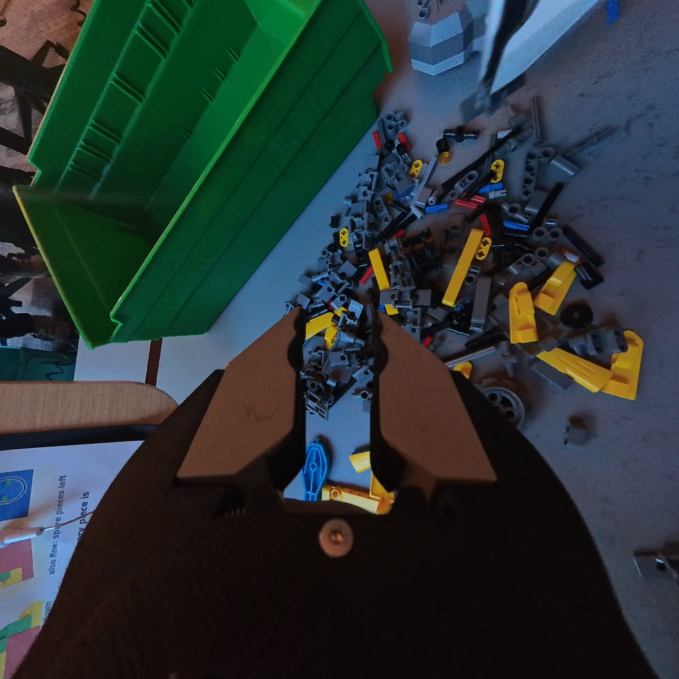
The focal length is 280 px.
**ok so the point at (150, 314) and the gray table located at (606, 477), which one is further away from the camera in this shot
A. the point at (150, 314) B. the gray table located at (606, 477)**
A.

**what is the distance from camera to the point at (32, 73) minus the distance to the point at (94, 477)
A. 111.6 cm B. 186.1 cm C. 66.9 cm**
A.

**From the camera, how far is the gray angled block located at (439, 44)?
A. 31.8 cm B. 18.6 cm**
B.

